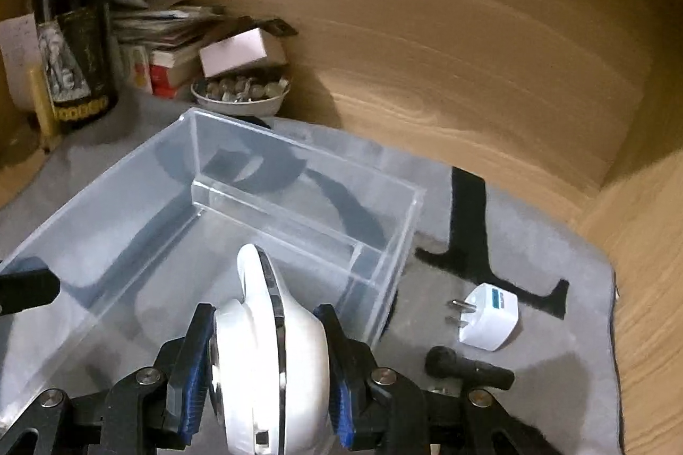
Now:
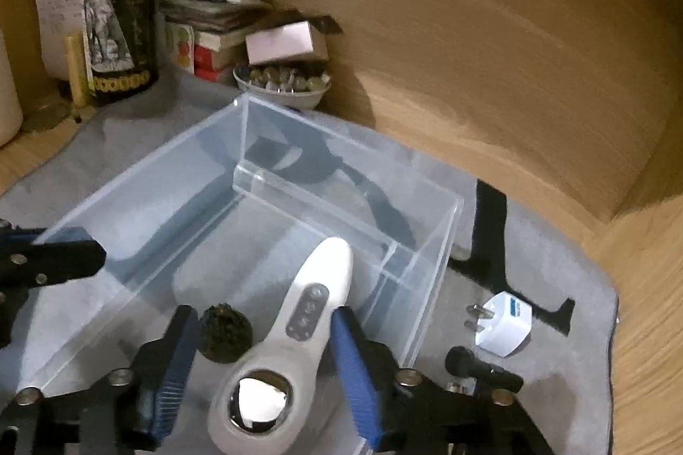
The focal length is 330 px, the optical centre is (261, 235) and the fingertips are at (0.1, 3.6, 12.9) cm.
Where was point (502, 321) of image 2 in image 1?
[485, 315]
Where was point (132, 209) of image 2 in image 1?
[94, 235]
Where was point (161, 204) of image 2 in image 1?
[123, 227]
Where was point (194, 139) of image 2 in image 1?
[149, 158]
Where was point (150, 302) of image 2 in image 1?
[113, 326]
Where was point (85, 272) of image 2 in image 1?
[40, 300]
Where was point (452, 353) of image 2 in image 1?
[431, 354]
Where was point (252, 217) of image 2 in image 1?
[213, 232]
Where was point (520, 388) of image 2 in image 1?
[512, 383]
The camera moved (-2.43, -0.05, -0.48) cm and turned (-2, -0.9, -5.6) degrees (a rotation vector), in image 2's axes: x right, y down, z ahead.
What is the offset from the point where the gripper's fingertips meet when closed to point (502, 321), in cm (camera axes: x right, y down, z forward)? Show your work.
Match in image 1: (485, 315)
Lens distortion: too large to triangulate
Depth ≈ 16.9 cm
Right of the camera ≈ 16.0 cm
Down from the camera ≈ 5.7 cm
From the fingertips = (right, down, depth) − fingertips = (16.0, 5.7, 16.9) − (0.1, 3.6, 12.9) = (15.9, 2.1, 4.0) cm
Would the fingertips close on that exact spot? no
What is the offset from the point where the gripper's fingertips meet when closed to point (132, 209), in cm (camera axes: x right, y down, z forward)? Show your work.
Match in image 1: (94, 235)
Lens distortion: too large to triangulate
Depth ≈ 17.5 cm
Right of the camera ≈ -7.3 cm
Down from the camera ≈ -1.5 cm
From the fingertips = (right, down, depth) − fingertips = (-7.3, -1.5, 17.5) − (0.1, 3.6, 12.9) = (-7.4, -5.1, 4.6) cm
Would the fingertips close on that exact spot? no
